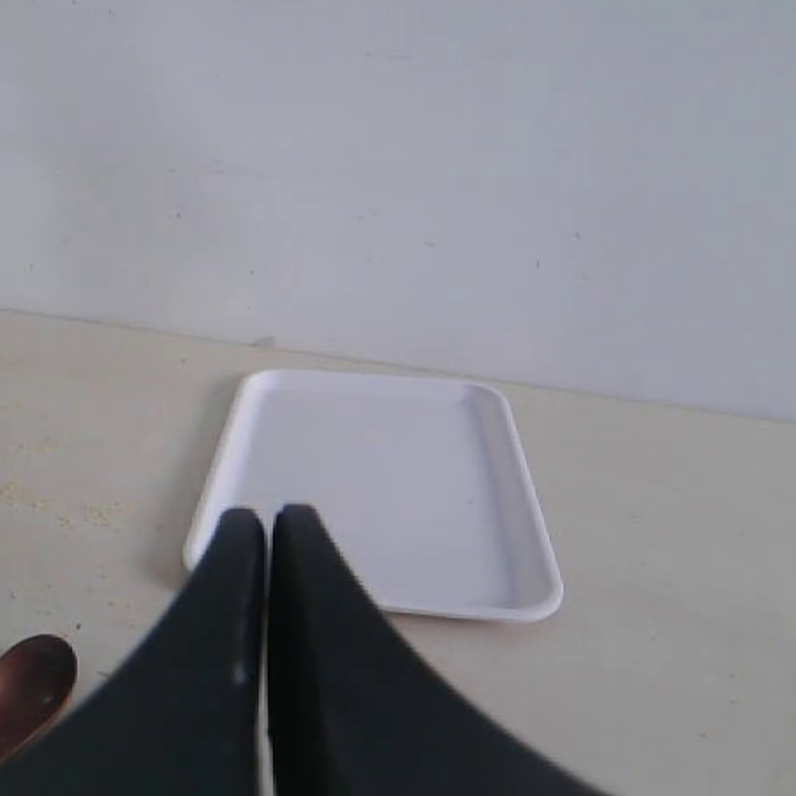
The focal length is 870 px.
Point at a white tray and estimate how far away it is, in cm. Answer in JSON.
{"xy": [412, 471], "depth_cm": 56.2}
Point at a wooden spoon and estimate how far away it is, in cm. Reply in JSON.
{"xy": [25, 689], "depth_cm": 37.7}
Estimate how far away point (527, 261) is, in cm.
64.7
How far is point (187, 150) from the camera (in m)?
0.68
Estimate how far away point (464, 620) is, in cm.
43.7
